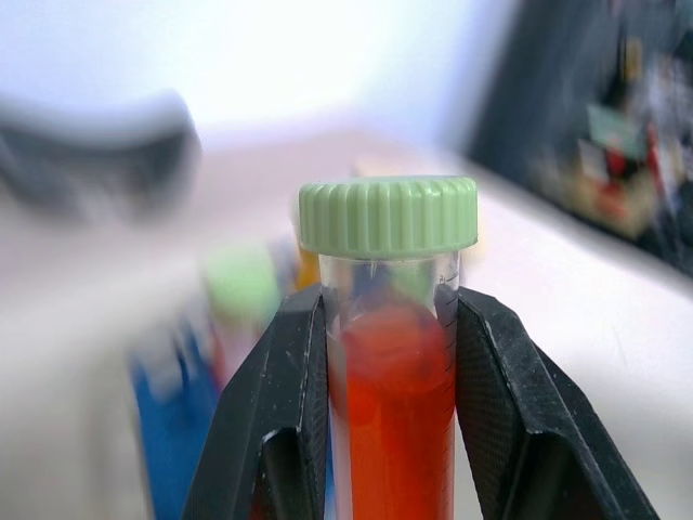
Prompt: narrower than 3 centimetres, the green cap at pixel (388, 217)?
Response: yes

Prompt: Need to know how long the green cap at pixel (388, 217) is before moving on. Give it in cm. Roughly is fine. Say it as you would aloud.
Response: three centimetres

